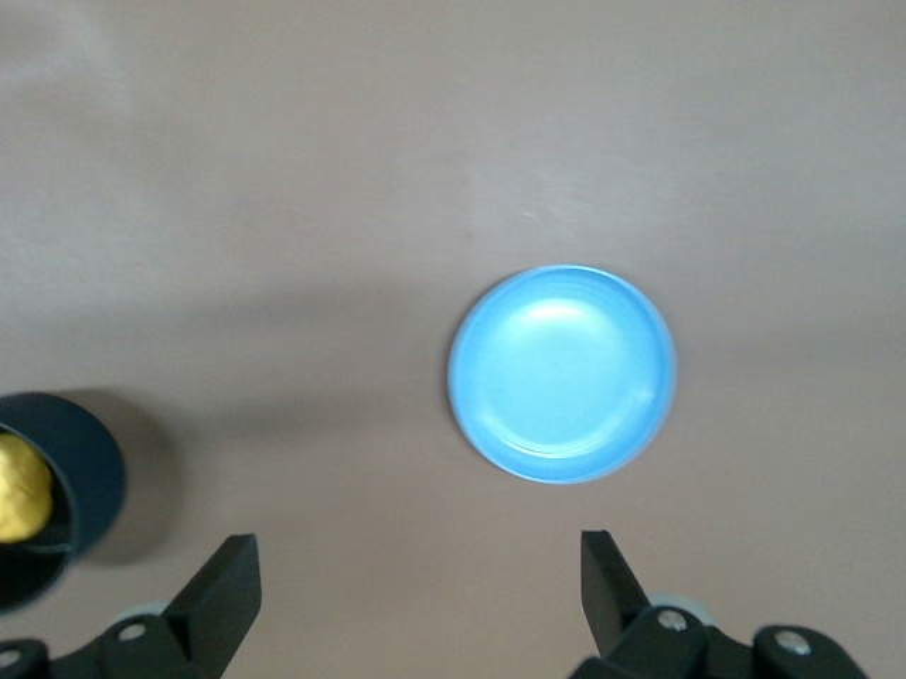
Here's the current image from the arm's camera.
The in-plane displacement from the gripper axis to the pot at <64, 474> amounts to 28.6 centimetres left and 7.0 centimetres down.
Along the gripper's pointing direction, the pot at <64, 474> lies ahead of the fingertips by 24.6 centimetres.
